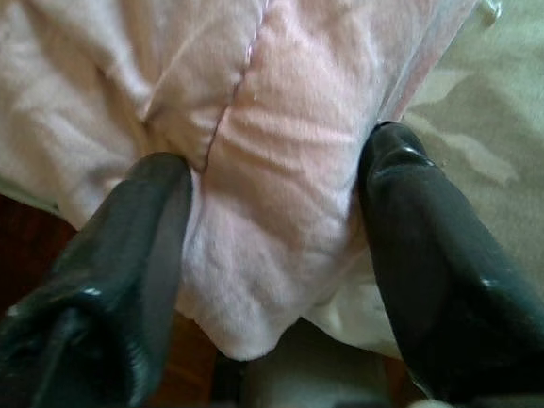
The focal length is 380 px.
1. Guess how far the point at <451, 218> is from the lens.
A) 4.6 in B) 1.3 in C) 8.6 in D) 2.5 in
D
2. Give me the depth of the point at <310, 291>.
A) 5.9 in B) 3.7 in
B
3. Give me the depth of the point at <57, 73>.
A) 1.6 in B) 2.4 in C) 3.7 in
C
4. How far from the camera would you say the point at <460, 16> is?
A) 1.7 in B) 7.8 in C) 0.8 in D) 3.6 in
D
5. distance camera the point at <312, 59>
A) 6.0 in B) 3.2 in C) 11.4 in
B
